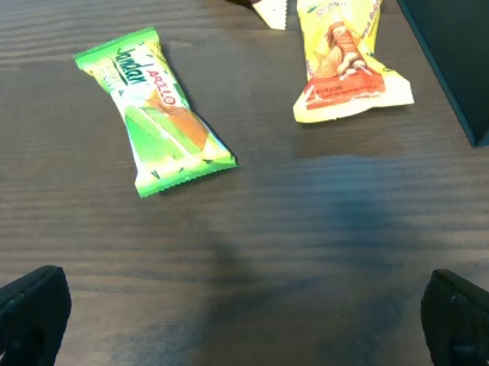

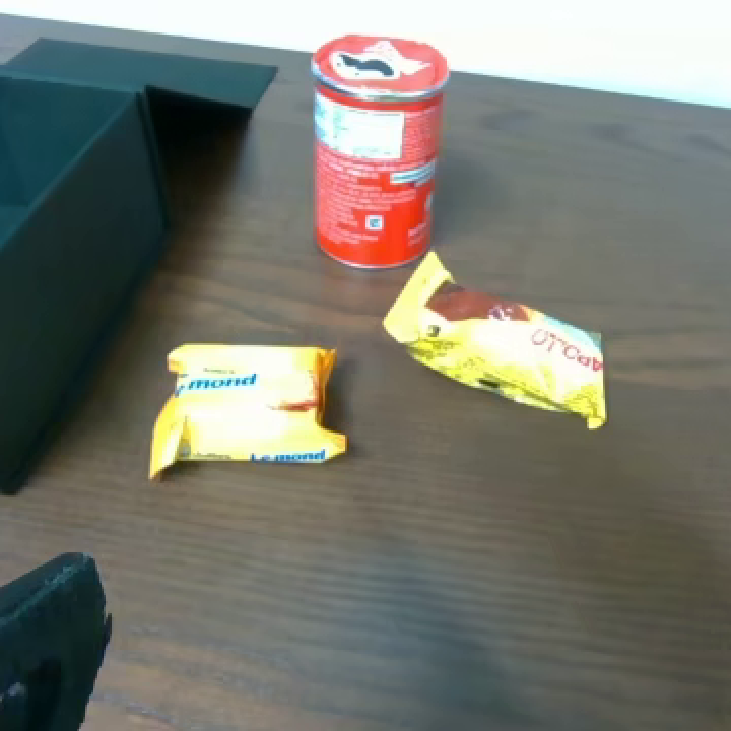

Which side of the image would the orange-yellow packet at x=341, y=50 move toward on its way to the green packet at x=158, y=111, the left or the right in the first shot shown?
left
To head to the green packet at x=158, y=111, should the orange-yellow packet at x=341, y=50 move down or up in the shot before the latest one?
down
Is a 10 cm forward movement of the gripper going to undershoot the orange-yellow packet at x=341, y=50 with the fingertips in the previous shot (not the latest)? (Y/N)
Y
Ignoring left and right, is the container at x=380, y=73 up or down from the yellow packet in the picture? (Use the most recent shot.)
up
